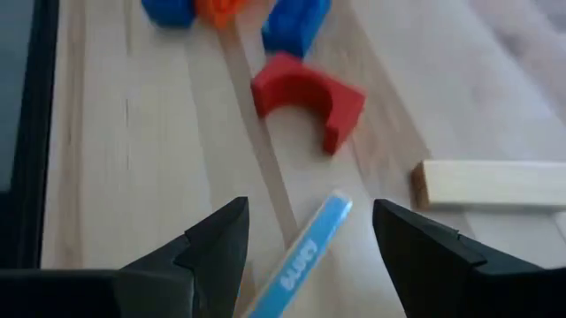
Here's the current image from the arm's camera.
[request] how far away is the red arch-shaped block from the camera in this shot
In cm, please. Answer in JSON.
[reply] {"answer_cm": 17.1}
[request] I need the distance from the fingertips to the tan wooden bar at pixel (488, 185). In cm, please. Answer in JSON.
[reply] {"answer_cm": 9.4}
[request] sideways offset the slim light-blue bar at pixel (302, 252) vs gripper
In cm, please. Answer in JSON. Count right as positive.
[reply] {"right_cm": -0.4}
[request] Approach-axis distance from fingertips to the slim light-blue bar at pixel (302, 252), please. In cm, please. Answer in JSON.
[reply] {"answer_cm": 0.6}
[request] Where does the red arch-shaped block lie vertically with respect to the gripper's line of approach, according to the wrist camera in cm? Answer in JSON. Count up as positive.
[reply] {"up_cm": 3.1}
